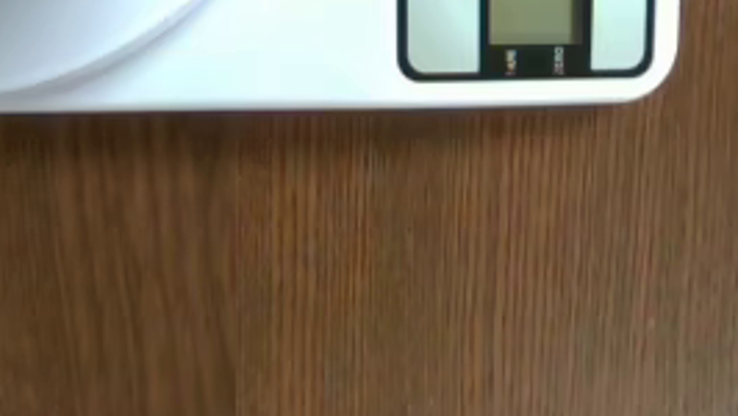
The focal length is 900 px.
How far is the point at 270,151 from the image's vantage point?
213 millimetres

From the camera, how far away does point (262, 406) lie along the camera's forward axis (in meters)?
0.227

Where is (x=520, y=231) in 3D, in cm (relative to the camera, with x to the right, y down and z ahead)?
(3.6, 0.5, 21.7)

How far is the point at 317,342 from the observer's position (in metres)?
0.223

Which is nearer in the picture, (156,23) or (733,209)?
(156,23)

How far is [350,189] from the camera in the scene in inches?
8.46

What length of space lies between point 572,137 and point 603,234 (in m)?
0.025

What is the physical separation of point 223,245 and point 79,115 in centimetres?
4.5

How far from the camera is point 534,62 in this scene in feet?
0.619

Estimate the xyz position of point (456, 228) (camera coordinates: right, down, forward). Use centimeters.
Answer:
(2.1, 0.5, 21.7)

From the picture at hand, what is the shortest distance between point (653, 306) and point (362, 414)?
3.00 inches

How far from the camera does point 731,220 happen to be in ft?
0.710

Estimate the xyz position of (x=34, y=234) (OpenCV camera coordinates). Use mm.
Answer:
(-78, 6, 218)

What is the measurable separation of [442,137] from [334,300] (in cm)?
4.7

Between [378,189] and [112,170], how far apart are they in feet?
0.204

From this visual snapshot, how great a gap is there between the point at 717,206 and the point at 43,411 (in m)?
0.171

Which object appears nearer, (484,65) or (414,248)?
(484,65)

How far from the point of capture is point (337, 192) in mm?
215

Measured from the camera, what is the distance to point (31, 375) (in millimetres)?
226

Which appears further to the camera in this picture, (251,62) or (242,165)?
(242,165)

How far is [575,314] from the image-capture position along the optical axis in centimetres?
22.2
